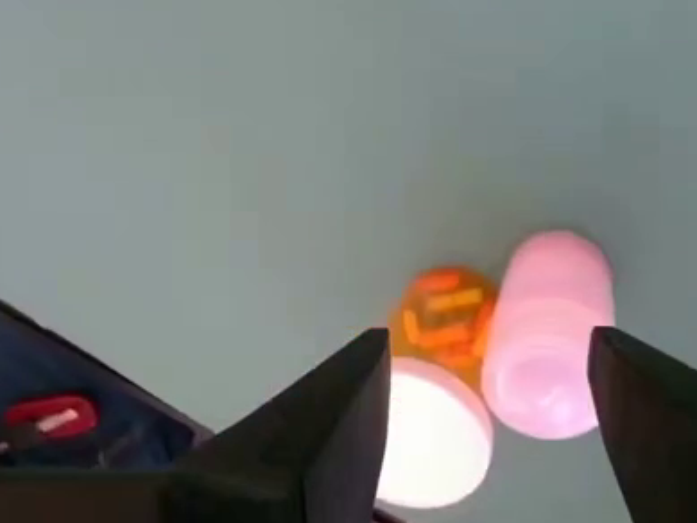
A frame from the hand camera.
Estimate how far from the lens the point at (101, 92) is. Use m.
0.205 m
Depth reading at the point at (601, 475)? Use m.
0.202 m
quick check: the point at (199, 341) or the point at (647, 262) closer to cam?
The point at (647, 262)
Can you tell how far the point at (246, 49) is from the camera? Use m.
0.179 m
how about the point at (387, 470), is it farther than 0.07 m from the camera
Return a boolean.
True
